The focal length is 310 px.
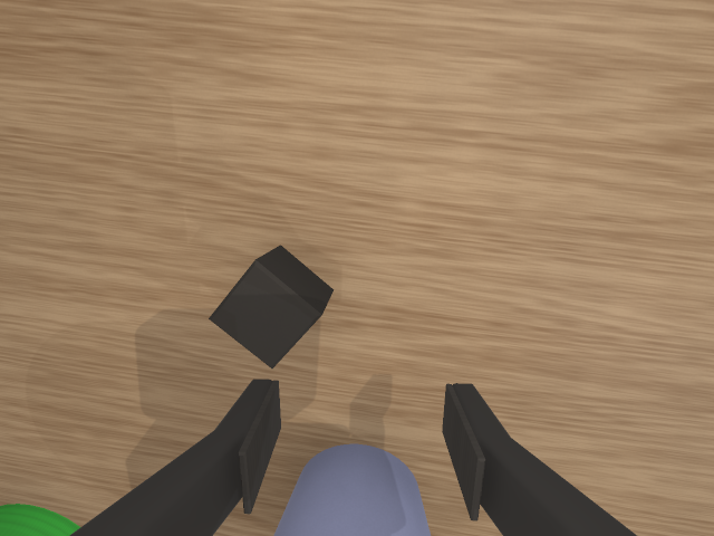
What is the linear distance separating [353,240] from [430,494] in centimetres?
13.5

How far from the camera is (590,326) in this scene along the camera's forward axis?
0.13m

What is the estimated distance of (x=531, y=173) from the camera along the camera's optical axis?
118 mm

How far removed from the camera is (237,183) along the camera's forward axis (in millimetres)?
127

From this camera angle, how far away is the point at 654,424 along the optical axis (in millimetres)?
140

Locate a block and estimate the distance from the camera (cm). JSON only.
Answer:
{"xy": [272, 305], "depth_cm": 10.8}

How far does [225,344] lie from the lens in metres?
0.15

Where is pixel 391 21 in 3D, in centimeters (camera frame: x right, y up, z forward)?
(1.2, 8.5, 10.9)

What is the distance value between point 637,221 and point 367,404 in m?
0.13

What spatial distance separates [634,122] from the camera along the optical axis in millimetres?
111

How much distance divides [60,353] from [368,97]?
188 millimetres

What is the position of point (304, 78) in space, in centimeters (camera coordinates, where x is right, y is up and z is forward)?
(-2.0, 7.0, 11.6)

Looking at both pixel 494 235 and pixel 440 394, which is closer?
pixel 494 235

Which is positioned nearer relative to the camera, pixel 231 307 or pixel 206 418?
pixel 231 307

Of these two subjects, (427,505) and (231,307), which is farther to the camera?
(427,505)

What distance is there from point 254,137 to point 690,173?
16.1 cm

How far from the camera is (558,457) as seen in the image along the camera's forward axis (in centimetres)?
14.8

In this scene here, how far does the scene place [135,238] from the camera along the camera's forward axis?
0.14 m
